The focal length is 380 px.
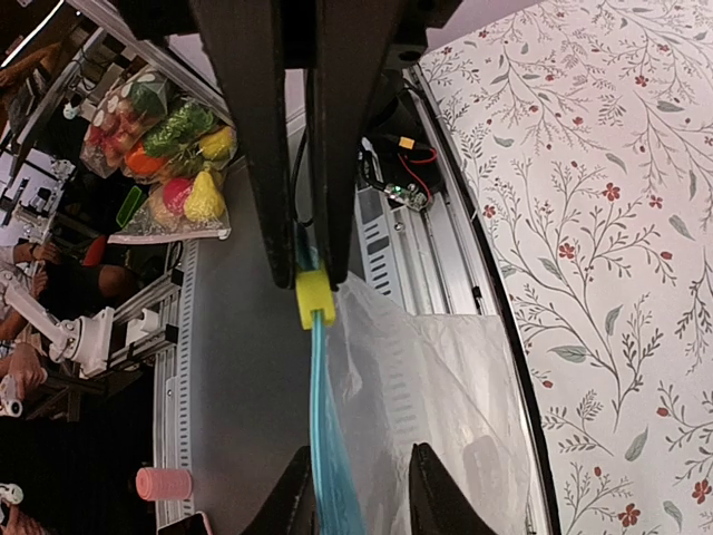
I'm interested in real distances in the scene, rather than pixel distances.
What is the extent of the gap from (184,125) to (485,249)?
0.507m

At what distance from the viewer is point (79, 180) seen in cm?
291.9

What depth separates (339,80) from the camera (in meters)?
0.071

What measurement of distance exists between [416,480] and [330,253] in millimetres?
57

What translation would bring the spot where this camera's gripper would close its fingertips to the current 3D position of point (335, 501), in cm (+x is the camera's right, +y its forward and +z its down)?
(-0.6, -2.7, -0.5)

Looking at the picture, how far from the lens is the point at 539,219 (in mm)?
338

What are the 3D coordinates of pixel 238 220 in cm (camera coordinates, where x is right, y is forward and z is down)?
(-20.0, 61.5, -7.6)

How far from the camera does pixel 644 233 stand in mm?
273

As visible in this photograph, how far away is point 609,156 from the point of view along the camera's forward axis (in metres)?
0.315

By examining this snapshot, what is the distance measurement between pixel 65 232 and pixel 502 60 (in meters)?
3.779

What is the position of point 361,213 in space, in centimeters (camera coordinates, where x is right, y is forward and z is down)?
(0.4, 46.5, -6.4)

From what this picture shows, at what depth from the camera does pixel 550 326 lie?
0.975ft

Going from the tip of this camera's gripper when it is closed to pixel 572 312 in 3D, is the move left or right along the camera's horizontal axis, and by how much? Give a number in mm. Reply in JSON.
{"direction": "right", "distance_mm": 183}

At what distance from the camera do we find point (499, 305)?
331 millimetres

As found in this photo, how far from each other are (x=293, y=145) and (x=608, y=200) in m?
0.477

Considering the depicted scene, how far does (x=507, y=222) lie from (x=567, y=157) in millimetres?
98

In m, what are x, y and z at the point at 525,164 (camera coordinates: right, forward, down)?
(0.178, 0.367, -0.107)

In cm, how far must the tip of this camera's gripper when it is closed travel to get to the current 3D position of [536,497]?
25.0

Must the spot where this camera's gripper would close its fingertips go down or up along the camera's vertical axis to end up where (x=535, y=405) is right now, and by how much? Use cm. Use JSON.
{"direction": "down", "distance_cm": 6.4}

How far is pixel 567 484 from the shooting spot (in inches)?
9.32

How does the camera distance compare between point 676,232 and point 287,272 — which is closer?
point 287,272

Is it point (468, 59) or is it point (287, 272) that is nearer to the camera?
point (287, 272)

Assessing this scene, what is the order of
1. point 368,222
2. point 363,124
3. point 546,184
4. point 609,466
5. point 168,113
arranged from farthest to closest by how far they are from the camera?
point 168,113, point 368,222, point 546,184, point 609,466, point 363,124

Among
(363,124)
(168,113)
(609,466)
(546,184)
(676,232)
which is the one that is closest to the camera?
(363,124)

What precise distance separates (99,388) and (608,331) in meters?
3.209

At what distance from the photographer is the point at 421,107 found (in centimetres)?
48.3

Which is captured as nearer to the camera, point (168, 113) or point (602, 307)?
point (602, 307)
